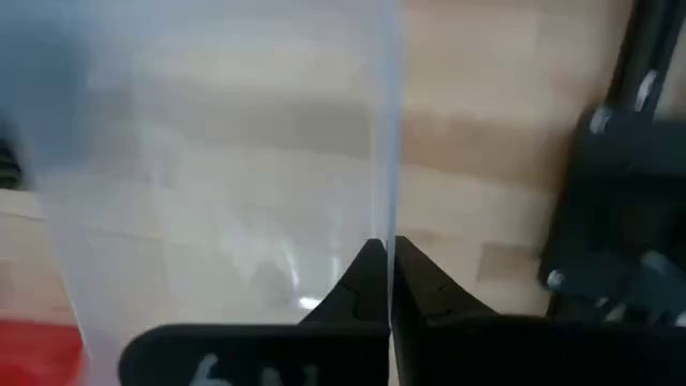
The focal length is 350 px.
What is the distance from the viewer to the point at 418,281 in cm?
7.5

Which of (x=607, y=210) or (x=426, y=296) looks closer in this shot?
(x=426, y=296)

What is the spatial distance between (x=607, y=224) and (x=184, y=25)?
0.325 meters

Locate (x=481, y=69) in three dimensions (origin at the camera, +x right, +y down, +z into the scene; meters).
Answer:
(0.098, -0.089, 0.242)

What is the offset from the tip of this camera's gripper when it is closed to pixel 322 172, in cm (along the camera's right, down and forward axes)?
(-2.5, -3.6, 15.1)

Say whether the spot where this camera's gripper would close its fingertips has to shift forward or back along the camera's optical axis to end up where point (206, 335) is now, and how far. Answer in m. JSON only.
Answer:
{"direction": "back", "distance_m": 0.074}

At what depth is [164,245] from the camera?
0.910 ft

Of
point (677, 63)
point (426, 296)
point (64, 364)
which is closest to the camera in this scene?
point (426, 296)

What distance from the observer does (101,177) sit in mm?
271

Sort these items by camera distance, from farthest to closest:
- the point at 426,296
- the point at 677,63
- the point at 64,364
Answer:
the point at 64,364 → the point at 677,63 → the point at 426,296

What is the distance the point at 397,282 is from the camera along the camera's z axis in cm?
8.1

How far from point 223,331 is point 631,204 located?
24.5cm

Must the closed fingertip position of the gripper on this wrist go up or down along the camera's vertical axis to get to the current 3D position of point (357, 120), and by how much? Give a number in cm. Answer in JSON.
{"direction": "up", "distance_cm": 7.3}

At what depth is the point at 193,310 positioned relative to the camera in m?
0.285

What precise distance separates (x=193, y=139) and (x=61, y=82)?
110 millimetres

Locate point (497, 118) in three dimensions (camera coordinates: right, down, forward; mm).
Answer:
(111, -55, 246)

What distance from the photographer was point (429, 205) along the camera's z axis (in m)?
0.259

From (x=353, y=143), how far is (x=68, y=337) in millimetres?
277

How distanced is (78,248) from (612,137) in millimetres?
406

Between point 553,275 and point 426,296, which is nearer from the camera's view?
point 426,296

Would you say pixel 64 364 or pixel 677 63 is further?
pixel 64 364

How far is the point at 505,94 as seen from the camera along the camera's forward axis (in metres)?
0.244

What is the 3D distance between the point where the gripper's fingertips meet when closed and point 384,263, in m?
0.023

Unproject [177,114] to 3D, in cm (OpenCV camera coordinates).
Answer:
(-12.4, -6.1, 26.0)

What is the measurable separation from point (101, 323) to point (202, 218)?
133 millimetres

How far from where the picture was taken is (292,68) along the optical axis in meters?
0.250

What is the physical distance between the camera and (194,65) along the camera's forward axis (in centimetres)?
25.3
